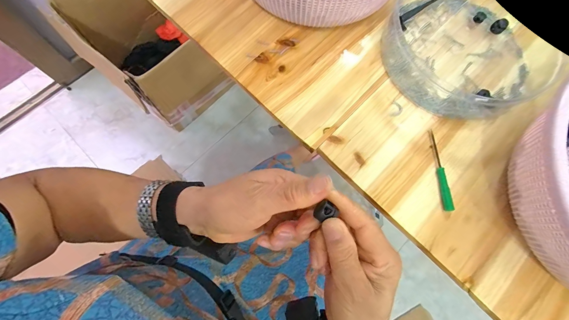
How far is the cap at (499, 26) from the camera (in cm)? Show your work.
Edge pixels: (491, 32), (507, 19)
Real size parallel to the image plane ≈ 2.7 cm
Size in pixels = √((507 - 491)² + (32 - 19)²) = 21 px
Focal length ≈ 280 px
Depth = focal length × real size / size in pixels = 280 × 2.7 / 21 = 36.0 cm
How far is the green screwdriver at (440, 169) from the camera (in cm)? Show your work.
Edge pixels: (429, 130), (449, 211)
Real size parallel to the image plane ≈ 9.7 cm
Size in pixels = √((449 - 429)² + (211 - 130)²) = 83 px
Depth = focal length × real size / size in pixels = 280 × 9.7 / 83 = 32.7 cm
